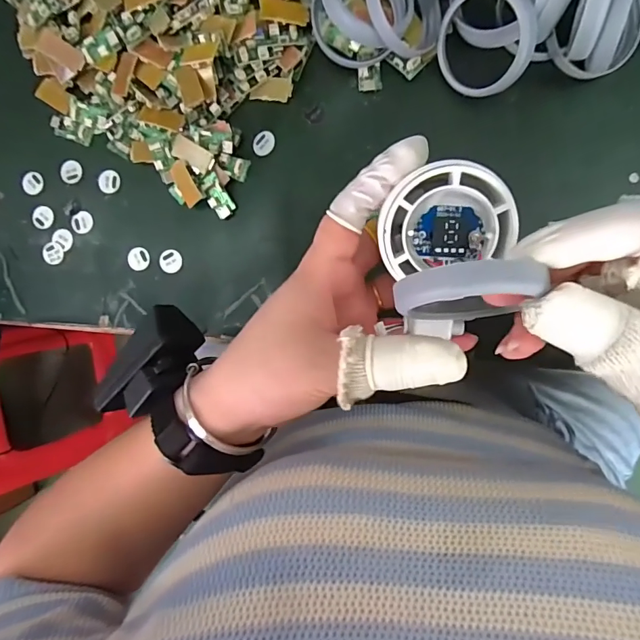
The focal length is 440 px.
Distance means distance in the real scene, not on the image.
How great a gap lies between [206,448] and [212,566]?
0.198 ft

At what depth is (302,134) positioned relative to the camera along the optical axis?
11.97 inches

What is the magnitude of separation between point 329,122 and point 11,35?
0.265m

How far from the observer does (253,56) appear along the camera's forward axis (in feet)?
0.982

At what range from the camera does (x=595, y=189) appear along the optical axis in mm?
285

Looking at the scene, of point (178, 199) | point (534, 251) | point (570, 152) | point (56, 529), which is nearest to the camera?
point (534, 251)

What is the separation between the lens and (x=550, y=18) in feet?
0.816

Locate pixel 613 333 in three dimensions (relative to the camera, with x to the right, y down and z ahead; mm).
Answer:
(103, 5, 154)

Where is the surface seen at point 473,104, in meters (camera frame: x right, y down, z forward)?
(0.103, -0.145, 0.297)

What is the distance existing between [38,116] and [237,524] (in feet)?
1.112

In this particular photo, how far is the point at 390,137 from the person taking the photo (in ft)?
1.010

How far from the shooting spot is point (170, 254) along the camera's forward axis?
1.076 ft

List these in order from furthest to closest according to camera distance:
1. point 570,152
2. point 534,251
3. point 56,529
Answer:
point 570,152 → point 56,529 → point 534,251

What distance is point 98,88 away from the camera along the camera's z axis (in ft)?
1.079

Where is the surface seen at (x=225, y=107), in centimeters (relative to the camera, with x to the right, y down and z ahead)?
(-6.7, -15.1, 31.4)

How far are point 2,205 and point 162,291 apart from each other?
15.6 cm

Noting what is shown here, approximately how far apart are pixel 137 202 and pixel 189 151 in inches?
2.28

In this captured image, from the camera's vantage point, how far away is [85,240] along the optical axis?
338 millimetres

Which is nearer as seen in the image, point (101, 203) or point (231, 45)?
point (231, 45)

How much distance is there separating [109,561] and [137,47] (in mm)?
343

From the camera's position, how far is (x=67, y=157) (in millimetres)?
343

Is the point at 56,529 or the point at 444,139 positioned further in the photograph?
the point at 444,139

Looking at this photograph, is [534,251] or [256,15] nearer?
[534,251]
